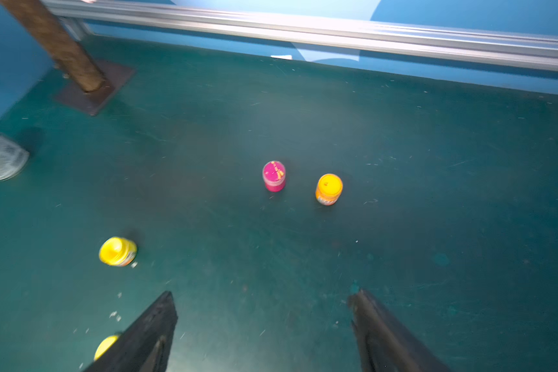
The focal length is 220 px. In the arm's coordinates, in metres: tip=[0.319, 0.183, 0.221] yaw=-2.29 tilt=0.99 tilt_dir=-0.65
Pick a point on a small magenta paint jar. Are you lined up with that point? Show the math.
Small magenta paint jar: at (273, 174)
Where the gripper would land if lowered vertically: (278, 314)
Offset right in the image ≈ 0.000 m
Offset up in the image ≈ 0.170 m
Image right, in the arm's axes = (cos(yaw), sin(yaw)) = (cos(-2.29), sin(-2.29)) = (-0.659, -0.752)
Image up, in the arm's axes = (-sin(yaw), cos(yaw)) = (0.752, -0.659)
Move = offset right * image right + offset up * image up = 0.000 * (-0.659, -0.752) + 0.170 * (0.752, -0.659) = (0.128, -0.112) m
Target = tip + move = (0.319, 0.183) + (0.128, -0.112) = (0.447, 0.071) m
Distance to move = sqrt(0.128^2 + (-0.112)^2) = 0.170 m
Lined up (within 0.02 m)? 0.170 >= 0.02, so no
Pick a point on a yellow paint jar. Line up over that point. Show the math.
Yellow paint jar: at (329, 189)
Where the gripper would land if lowered vertically: (278, 314)
Offset right in the image ≈ 0.078 m
Offset up in the image ≈ 0.144 m
Image right, in the arm's axes = (cos(yaw), sin(yaw)) = (cos(-2.29), sin(-2.29)) = (-0.659, -0.752)
Image up, in the arm's axes = (-sin(yaw), cos(yaw)) = (0.752, -0.659)
Move = offset right * image right + offset up * image up = 0.078 * (-0.659, -0.752) + 0.144 * (0.752, -0.659) = (0.057, -0.154) m
Target = tip + move = (0.319, 0.183) + (0.057, -0.154) = (0.376, 0.029) m
Distance to move = sqrt(0.057^2 + (-0.154)^2) = 0.164 m
Lined up before the move (within 0.02 m)? 0.164 >= 0.02, so no
